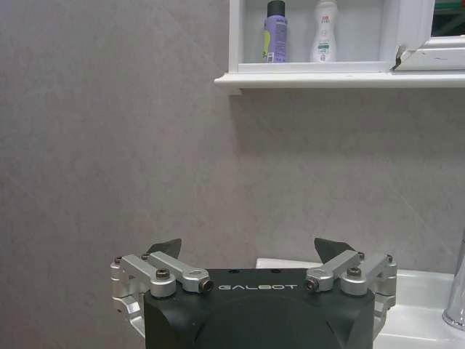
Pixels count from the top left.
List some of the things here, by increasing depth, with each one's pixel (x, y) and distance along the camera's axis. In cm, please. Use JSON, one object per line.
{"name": "purple spray can", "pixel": [275, 24], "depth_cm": 52.8}
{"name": "white plastic bottle", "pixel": [324, 49], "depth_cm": 53.3}
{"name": "white wall cabinet", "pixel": [381, 43], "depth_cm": 53.7}
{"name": "white sink", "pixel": [415, 321], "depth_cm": 55.4}

